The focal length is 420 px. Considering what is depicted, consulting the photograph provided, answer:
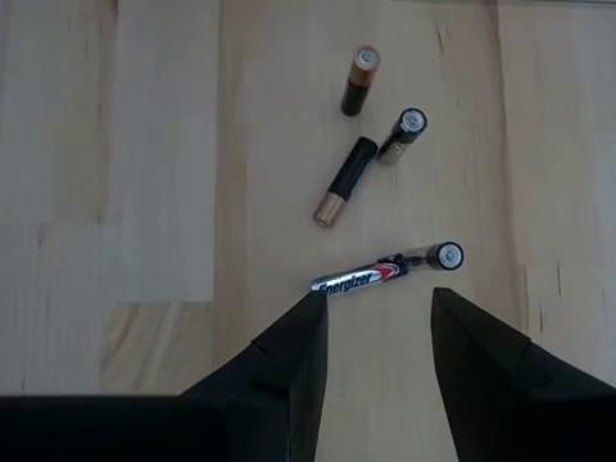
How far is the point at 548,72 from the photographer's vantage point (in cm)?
20.4

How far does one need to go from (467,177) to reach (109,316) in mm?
171

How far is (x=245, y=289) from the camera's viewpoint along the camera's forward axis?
7.20 inches

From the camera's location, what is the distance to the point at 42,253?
18.1cm

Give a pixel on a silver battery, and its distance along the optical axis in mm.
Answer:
(386, 271), 179 mm

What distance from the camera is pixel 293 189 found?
0.19 meters

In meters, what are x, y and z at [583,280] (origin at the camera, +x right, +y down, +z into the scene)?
(0.131, 0.024, 0.191)

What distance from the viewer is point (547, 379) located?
0.06 metres

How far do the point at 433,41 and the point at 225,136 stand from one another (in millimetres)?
112

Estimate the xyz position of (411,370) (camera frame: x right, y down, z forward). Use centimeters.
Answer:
(4.6, 6.1, 18.2)

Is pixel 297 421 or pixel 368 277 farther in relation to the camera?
pixel 368 277

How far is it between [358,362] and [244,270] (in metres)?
0.06

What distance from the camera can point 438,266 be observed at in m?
0.15

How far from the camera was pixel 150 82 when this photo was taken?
19.3 centimetres

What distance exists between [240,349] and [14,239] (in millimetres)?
106

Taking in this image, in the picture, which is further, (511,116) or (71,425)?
(511,116)

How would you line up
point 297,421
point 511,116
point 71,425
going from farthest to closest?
point 511,116 > point 297,421 > point 71,425

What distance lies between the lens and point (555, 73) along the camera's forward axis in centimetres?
20.4
